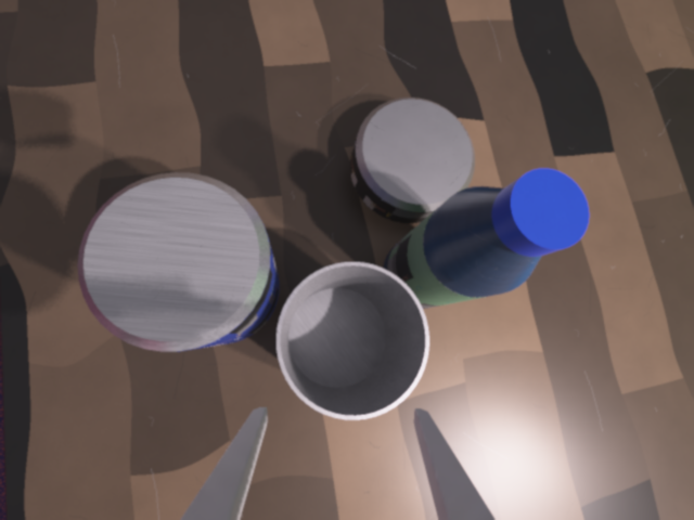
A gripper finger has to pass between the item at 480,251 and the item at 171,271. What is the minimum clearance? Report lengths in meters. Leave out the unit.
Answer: 0.07
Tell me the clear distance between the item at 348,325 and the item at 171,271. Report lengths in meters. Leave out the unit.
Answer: 0.01
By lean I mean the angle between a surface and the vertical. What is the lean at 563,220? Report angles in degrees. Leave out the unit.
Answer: 90
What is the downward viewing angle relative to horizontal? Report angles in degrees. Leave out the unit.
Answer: 77
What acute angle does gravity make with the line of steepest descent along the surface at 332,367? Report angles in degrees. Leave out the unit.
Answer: 90
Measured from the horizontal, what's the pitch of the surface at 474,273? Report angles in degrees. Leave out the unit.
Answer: 66
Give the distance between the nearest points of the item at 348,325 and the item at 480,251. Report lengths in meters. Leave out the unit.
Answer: 0.01
